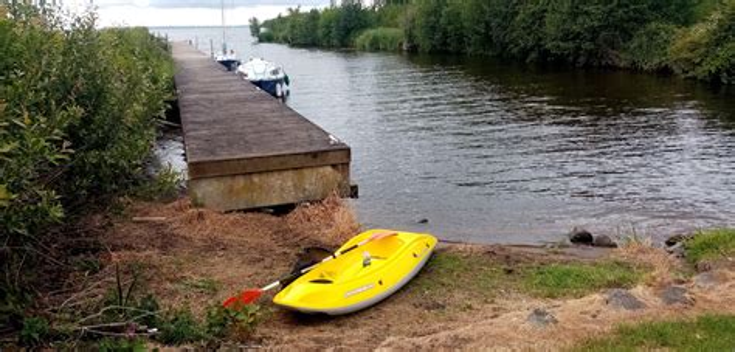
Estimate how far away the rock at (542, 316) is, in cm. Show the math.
Opposite edges: (527, 318), (558, 320)
Real size ≈ 31.5 cm
Size in pixels = √((558 − 527)² + (320 − 318)²) = 31 px
Focal length ≈ 700 px
Distance from the camera = focal length × real size ÷ size in pixels = 700 × 31.5 ÷ 31 = 711.3 cm
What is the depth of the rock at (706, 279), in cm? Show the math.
Opposite edges: (692, 282), (717, 282)
Real size ≈ 30.1 cm
Size in pixels = 717 − 692 = 25 px
Distance from the camera = focal length × real size ÷ size in pixels = 700 × 30.1 ÷ 25 = 842.8 cm
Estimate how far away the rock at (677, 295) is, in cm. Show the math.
Opposite edges: (659, 295), (690, 294)
Real size ≈ 34.2 cm
Size in pixels = √((690 − 659)² + (295 − 294)²) = 31 px
Distance from the camera = focal length × real size ÷ size in pixels = 700 × 34.2 ÷ 31 = 772.3 cm
